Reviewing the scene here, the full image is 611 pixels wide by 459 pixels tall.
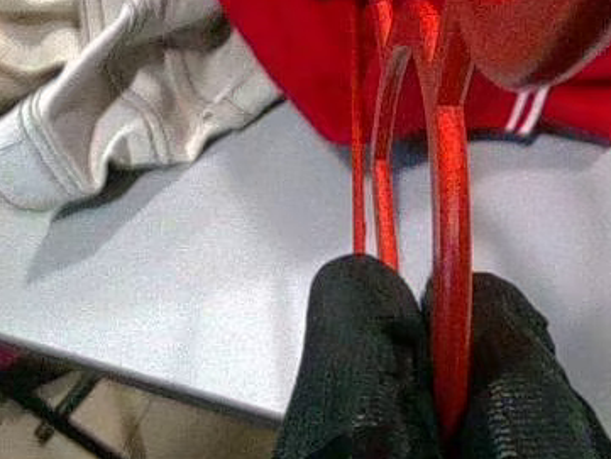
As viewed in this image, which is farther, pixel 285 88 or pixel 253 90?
pixel 253 90

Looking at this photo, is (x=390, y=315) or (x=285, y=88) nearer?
(x=390, y=315)

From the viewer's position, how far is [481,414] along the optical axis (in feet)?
0.209

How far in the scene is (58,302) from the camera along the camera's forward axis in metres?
0.297

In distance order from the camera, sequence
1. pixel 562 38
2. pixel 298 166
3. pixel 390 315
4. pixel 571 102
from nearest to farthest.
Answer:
pixel 562 38 < pixel 390 315 < pixel 571 102 < pixel 298 166

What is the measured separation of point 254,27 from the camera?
248 mm

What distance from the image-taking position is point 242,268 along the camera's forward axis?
0.257 m

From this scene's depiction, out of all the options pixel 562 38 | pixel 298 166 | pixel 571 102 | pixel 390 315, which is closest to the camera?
pixel 562 38

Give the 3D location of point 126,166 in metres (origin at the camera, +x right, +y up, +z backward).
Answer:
(-0.082, 0.028, -0.323)

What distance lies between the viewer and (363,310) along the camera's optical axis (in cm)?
7.4

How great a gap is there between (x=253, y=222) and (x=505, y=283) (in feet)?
0.632

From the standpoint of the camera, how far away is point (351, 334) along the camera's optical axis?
0.231ft

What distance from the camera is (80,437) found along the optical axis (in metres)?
1.048

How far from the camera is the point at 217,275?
26.2 cm

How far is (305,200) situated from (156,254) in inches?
2.65

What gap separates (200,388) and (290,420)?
0.171 metres

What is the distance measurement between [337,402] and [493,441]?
0.014 metres

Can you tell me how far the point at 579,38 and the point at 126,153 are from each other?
0.949 feet

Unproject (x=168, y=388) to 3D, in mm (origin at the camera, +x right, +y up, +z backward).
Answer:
(-46, -54, -238)

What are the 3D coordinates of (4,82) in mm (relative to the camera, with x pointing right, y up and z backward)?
(-184, 90, -437)

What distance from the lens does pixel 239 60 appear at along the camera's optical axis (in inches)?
13.09

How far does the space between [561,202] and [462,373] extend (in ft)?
0.513

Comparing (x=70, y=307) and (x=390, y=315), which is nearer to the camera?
(x=390, y=315)
